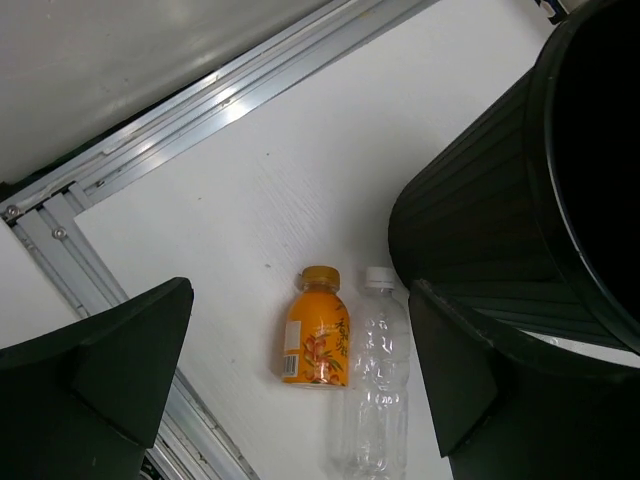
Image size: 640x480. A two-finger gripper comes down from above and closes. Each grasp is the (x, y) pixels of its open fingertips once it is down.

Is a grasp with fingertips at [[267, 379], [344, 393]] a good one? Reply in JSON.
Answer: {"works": false, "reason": "off_balance"}

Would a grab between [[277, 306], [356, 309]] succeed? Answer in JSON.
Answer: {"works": true}

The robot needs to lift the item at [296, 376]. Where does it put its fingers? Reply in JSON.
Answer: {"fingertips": [[275, 318], [356, 325]]}

